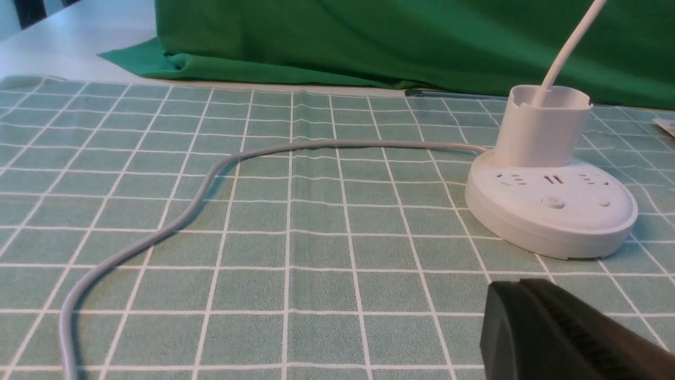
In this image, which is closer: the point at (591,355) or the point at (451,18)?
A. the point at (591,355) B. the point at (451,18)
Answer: A. the point at (591,355)
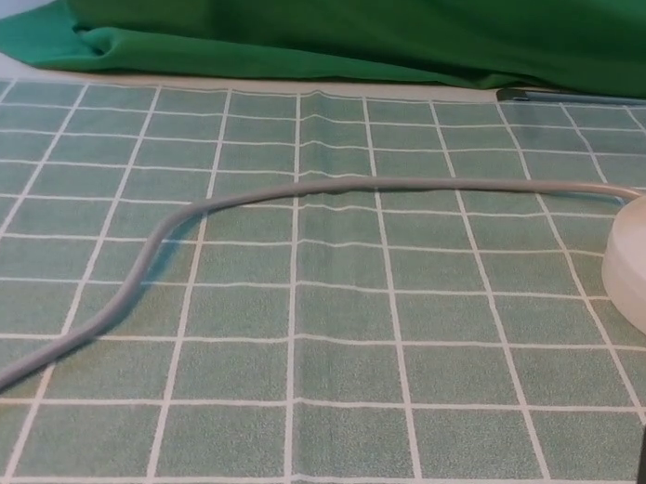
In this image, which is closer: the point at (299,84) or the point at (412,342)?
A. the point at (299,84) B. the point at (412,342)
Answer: B. the point at (412,342)
